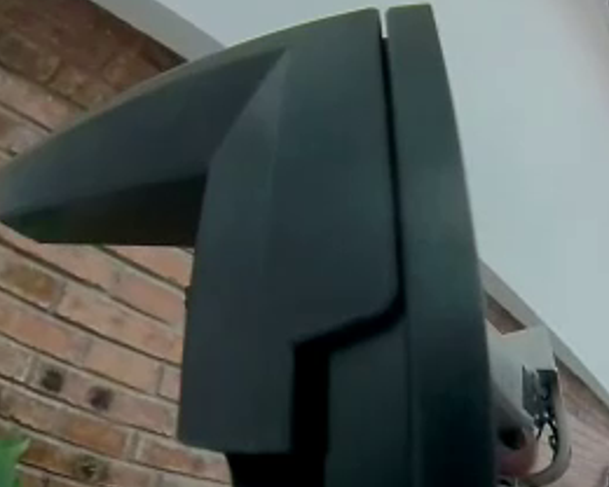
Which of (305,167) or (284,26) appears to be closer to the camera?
(305,167)

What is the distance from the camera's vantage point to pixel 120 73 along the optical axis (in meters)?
0.555

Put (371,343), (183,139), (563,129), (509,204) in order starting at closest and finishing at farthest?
(371,343)
(183,139)
(509,204)
(563,129)

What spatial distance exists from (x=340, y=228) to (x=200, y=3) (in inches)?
21.23

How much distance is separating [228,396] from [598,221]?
1.470 metres

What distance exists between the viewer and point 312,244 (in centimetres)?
7.4

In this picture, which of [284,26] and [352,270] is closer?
[352,270]

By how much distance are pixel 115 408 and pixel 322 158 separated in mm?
579

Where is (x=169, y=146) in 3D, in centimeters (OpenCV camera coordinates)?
(-4.2, -3.1, 11.0)

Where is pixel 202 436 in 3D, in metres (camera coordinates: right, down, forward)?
(-0.023, 0.040, 0.067)

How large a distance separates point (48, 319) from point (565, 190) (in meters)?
1.282

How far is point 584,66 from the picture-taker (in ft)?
3.553

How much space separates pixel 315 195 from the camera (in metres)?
0.079

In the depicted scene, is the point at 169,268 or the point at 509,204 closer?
the point at 169,268

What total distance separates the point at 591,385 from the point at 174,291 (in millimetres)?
1615

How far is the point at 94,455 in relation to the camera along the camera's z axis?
0.468 meters

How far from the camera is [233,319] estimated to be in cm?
7.5

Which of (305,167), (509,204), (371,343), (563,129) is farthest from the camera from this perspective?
(563,129)

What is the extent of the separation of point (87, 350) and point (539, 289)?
3.314 ft

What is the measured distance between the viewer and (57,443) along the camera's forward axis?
1.473 feet

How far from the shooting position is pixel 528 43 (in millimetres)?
868

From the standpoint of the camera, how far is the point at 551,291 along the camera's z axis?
2.750ft

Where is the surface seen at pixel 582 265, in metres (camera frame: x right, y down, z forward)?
(0.911, 0.043, 0.951)
